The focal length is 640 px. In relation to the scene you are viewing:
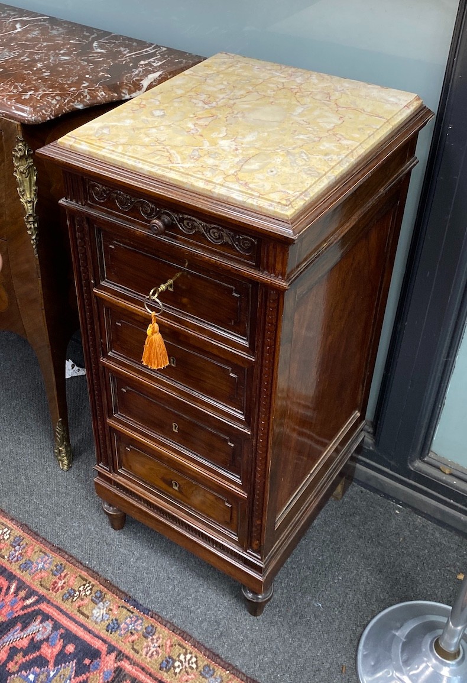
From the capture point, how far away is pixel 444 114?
101 cm

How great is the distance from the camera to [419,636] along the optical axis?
3.91 feet

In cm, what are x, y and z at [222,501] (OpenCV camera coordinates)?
(-2, 27, 109)

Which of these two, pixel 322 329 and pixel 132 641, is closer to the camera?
pixel 322 329

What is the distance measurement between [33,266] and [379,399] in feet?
2.50

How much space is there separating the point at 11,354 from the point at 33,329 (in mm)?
576

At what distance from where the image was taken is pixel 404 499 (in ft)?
4.74

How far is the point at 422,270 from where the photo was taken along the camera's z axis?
116 cm

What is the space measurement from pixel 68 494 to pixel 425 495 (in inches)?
31.4

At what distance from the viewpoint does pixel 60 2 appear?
4.47ft

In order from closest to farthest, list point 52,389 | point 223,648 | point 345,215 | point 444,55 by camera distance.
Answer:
point 345,215 < point 444,55 < point 223,648 < point 52,389

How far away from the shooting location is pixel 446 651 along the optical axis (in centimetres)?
114

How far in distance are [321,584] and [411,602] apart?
0.57ft

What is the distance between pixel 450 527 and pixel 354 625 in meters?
0.34

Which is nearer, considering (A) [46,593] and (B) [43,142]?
(B) [43,142]

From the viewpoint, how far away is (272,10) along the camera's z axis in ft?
3.67

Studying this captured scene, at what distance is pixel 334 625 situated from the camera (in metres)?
1.22

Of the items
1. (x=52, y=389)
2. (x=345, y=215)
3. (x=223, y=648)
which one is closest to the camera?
(x=345, y=215)

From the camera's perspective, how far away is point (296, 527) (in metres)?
1.20

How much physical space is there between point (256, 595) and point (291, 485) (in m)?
0.23

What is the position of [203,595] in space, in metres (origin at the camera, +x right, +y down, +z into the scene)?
(-0.06, 0.50, 1.27)

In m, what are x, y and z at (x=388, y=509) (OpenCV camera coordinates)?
(0.35, 0.38, 1.45)

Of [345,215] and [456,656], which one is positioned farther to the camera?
[456,656]
